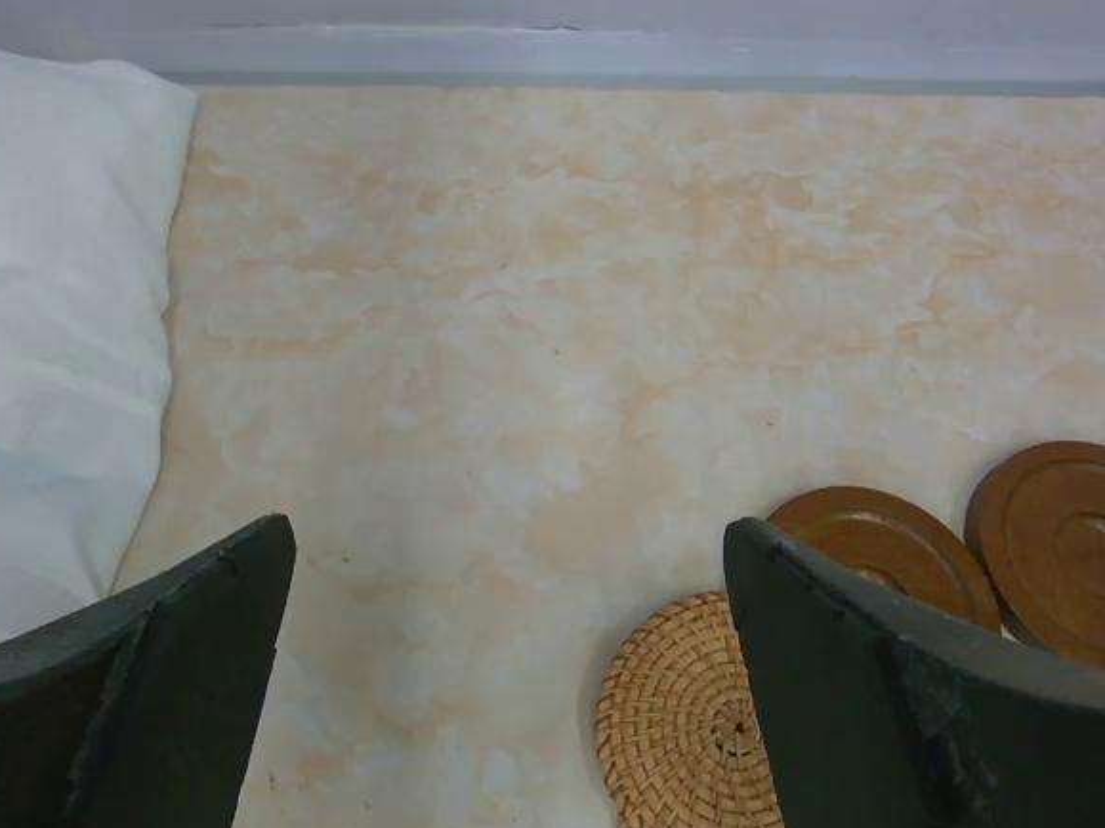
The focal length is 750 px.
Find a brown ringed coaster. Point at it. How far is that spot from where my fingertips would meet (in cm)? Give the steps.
Where the fingertips would meet: pixel (508, 538), depth ~ 14.9 cm
Brown ringed coaster: pixel (865, 527), depth ~ 32.8 cm
Ahead = object depth - fingertip depth = 32.8 - 14.9 = 17.9 cm
Right of the fingertips ~ 15.9 cm
Down from the fingertips ~ 1.9 cm
Distance = sqrt(ahead**2 + right**2 + down**2) = sqrt(17.9**2 + 15.9**2 + 1.9**2) = 24.0 cm
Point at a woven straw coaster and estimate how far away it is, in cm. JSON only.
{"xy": [678, 737], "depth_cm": 28.5}
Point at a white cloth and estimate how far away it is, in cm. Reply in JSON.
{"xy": [33, 172], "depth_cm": 37.1}
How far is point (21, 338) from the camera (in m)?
0.340
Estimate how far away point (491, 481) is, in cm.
34.5
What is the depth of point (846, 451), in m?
0.353
